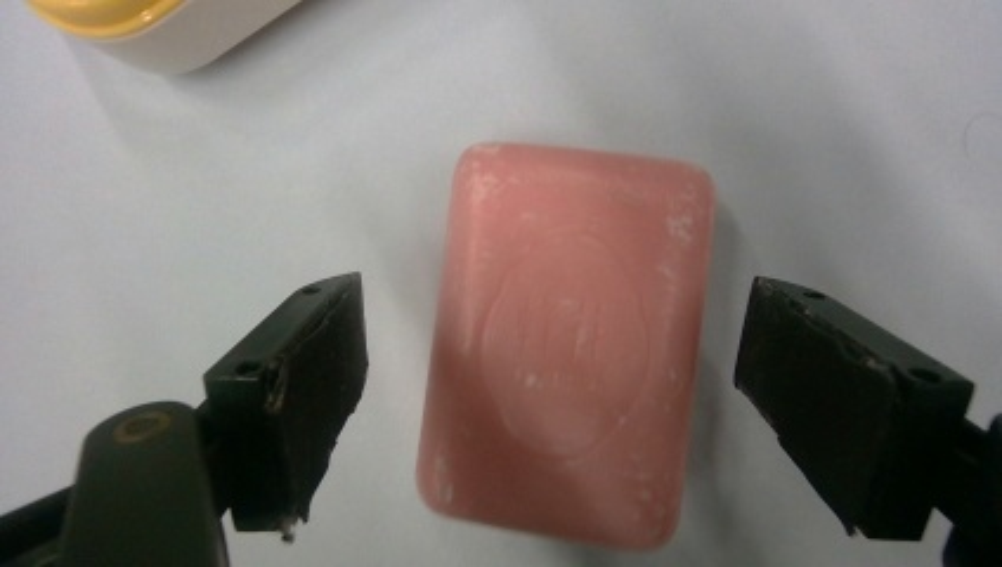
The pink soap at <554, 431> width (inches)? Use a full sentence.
The span of the pink soap at <554, 431> from edge to edge is 2.0 in.
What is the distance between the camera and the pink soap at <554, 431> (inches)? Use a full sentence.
The depth of the pink soap at <554, 431> is 3.8 in.
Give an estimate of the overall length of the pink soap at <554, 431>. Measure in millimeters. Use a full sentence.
The physical length of the pink soap at <554, 431> comes to roughly 73 mm.
